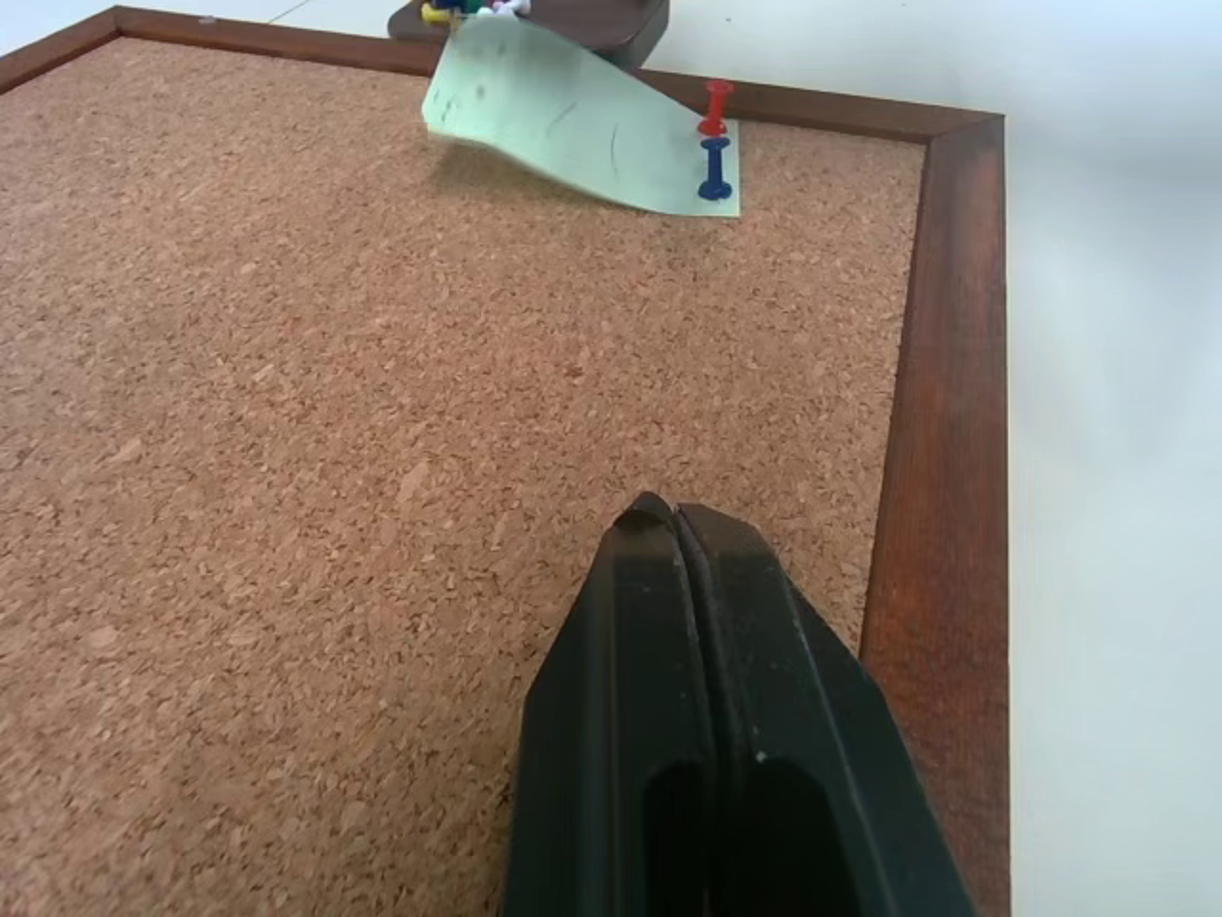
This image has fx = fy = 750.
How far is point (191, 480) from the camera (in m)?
0.117
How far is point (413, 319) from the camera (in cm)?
14.4
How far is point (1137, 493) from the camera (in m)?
0.136
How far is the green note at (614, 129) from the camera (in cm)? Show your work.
Physical size: about 8.2 cm
Edge pixels: (440, 60), (740, 179)
Size in pixels = sqrt((740 - 440)^2 + (179 - 60)^2) = 323 px
Depth = focal length * physical size / size in pixels = 750 * 8.2 / 323 = 19.0 cm
